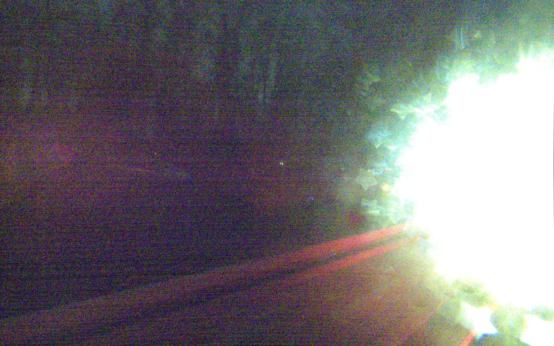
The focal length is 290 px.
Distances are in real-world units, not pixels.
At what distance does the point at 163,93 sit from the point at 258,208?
2596mm

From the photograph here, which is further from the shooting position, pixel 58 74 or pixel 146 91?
pixel 146 91

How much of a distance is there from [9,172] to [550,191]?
98.2 feet

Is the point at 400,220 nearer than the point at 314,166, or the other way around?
the point at 314,166

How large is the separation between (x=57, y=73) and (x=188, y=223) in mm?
14326

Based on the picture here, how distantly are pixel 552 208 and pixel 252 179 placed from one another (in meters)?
14.2

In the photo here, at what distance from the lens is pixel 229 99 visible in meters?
5.35

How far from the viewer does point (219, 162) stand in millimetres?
5387

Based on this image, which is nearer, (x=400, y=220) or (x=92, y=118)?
(x=92, y=118)

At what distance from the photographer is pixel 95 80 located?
4.56 meters

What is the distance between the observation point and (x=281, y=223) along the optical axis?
25.4m

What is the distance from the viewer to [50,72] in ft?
13.7

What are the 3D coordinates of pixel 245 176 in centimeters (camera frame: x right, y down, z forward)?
(-50, 11, 509)

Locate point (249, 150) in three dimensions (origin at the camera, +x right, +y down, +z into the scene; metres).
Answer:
(-0.45, -0.35, 5.46)

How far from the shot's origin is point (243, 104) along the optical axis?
6.45 metres

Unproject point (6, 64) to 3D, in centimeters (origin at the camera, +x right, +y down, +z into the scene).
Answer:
(-339, -129, 364)

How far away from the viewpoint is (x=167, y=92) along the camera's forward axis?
15.9ft

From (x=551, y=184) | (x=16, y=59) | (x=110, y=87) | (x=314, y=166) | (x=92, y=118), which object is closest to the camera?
(x=16, y=59)

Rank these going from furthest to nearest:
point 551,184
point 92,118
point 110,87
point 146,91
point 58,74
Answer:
point 551,184 → point 146,91 → point 110,87 → point 92,118 → point 58,74

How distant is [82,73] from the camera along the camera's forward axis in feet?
12.2

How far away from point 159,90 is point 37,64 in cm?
165

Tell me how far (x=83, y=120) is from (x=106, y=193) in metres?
1.27

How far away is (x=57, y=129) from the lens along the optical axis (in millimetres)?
3849
